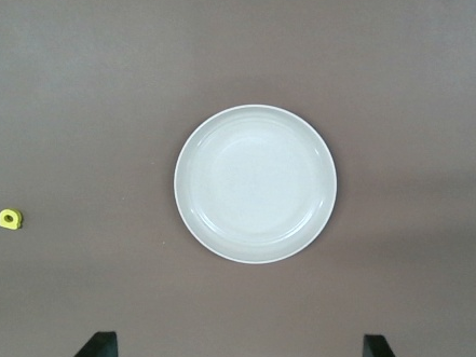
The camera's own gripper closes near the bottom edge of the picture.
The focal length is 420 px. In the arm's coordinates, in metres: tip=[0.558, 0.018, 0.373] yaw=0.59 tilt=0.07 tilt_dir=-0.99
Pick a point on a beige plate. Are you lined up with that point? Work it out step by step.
Beige plate: pixel (255, 182)
Spot straight below the gripper: (260, 185)
Offset right in the picture ≈ -0.006 m
Offset up in the picture ≈ 0.003 m
Picture right, in the arm's axes = (cos(yaw), sin(yaw)) = (cos(0.59), sin(0.59)) = (0.831, 0.556)
Picture up, in the arm's axes = (-sin(yaw), cos(yaw)) = (-0.556, 0.831)
Move = offset right × picture right + offset up × picture up = -0.006 × (0.831, 0.556) + 0.003 × (-0.556, 0.831) = (-0.007, -0.001) m
Target = tip + move = (0.558, 0.018) + (-0.007, -0.001) = (0.551, 0.017) m
Distance to move = √((-0.007)² + (-0.001)²) = 0.007 m
Lined up (within 0.02 m)? 0.007 < 0.02, so yes
